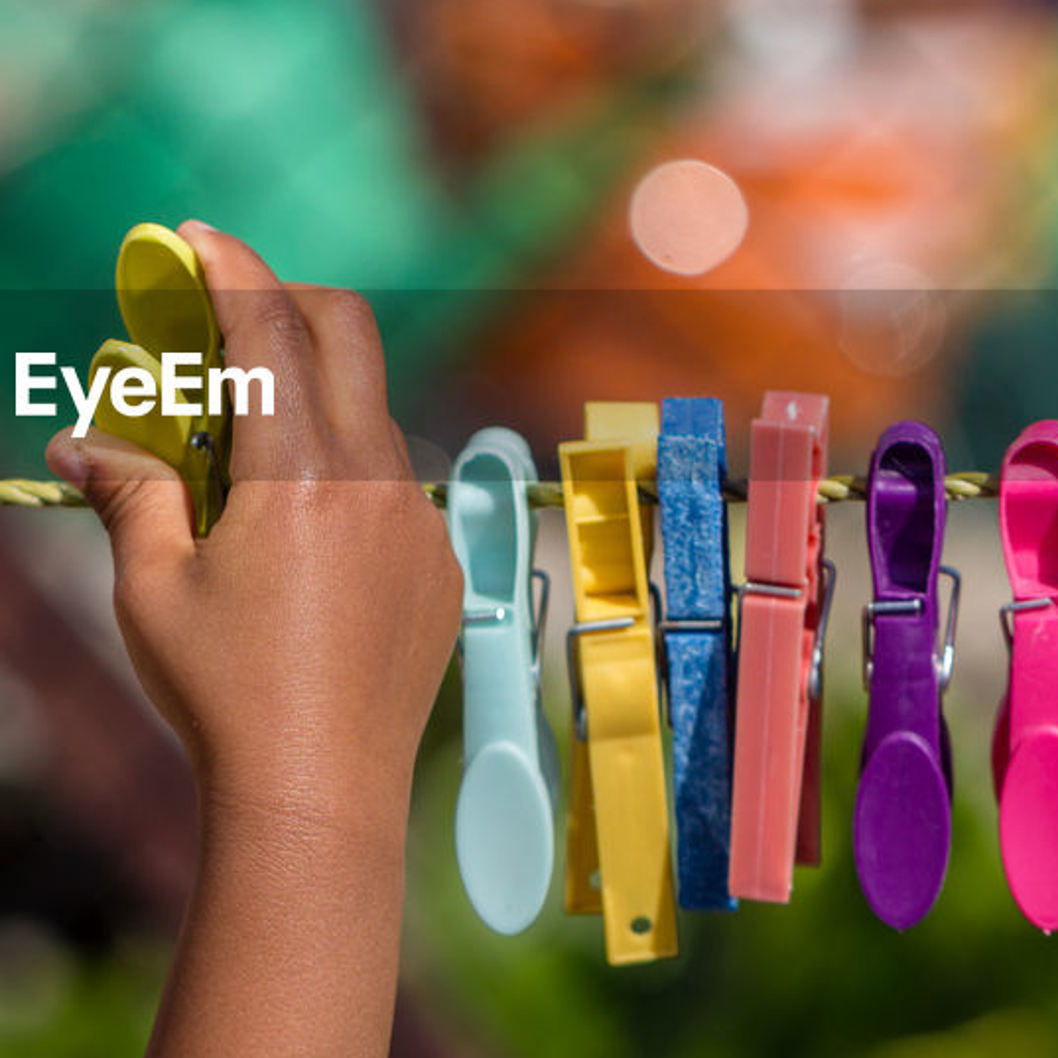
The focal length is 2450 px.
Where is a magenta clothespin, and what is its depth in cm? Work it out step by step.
Location: (1045, 678)
Opposite edges: (1045, 420), (1051, 928)
Size in the image = sqrt((1051 - 1045)^2 + (928 - 420)^2) = 508 px
Actual size ≈ 7.1 cm
Distance = focal length * actual size / size in the image = 2450 * 7.1 / 508 = 34.2 cm
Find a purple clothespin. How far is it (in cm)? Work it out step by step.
Location: (907, 682)
Opposite edges: (901, 925), (913, 420)
Size in the image = sqrt((913 - 901)^2 + (925 - 420)^2) = 505 px
Actual size ≈ 7.0 cm
Distance = focal length * actual size / size in the image = 2450 * 7.0 / 505 = 34.0 cm
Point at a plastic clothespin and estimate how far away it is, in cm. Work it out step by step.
Location: (615, 690)
Opposite edges: (603, 402), (625, 956)
Size in the image = sqrt((625 - 603)^2 + (956 - 402)^2) = 554 px
Actual size ≈ 7.8 cm
Distance = focal length * actual size / size in the image = 2450 * 7.8 / 554 = 34.5 cm
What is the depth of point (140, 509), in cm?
33.0
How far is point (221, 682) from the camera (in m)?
0.314
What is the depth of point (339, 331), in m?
0.333
